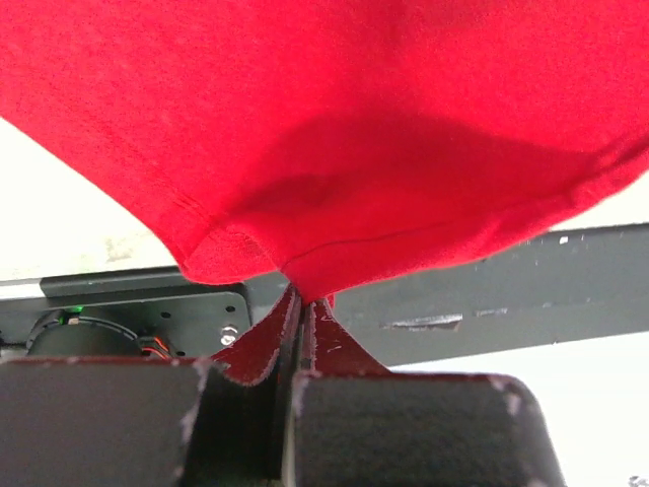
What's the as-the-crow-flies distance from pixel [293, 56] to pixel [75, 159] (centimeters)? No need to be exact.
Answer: 11
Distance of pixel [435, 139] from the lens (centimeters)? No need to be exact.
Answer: 20
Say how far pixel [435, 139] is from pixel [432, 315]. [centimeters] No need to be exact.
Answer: 14
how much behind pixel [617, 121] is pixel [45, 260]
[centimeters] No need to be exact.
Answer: 3
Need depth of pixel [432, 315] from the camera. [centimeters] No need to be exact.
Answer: 29
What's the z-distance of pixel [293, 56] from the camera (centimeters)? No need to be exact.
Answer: 17
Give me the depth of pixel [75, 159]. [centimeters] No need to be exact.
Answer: 19
